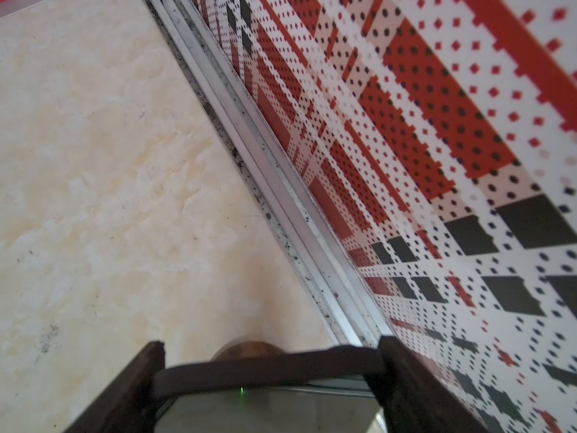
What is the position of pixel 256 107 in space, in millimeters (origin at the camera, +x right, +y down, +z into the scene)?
(-39, -123, 331)

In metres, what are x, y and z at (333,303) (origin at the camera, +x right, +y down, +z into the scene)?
(0.042, 0.077, 0.278)

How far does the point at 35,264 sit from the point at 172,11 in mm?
314

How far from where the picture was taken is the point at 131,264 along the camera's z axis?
9.42 inches

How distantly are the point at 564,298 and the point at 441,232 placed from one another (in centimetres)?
5.4

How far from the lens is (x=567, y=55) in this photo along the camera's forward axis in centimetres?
7.9

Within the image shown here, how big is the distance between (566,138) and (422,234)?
0.095 m

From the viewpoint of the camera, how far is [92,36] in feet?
0.901

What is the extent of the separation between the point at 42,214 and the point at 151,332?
0.139 m

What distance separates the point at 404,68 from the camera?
0.127m

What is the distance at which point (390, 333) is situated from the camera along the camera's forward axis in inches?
11.98

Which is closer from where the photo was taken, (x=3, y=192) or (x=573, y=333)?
(x=573, y=333)

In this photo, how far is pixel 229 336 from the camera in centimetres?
23.9

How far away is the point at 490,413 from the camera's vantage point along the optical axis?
0.221 metres

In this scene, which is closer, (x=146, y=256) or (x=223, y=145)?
(x=146, y=256)

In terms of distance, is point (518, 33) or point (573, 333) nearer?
point (518, 33)

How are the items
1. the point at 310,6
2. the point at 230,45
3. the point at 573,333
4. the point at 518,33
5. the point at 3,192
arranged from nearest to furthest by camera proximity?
the point at 518,33
the point at 573,333
the point at 310,6
the point at 3,192
the point at 230,45

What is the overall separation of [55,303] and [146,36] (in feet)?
0.843

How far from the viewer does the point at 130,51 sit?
0.907 feet

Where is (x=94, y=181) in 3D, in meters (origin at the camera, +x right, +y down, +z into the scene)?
(-0.180, -0.031, 0.248)

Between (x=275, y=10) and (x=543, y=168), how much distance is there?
181 mm

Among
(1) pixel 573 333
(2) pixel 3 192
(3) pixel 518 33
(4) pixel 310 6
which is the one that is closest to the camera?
(3) pixel 518 33

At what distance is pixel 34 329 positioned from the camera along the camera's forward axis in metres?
0.221
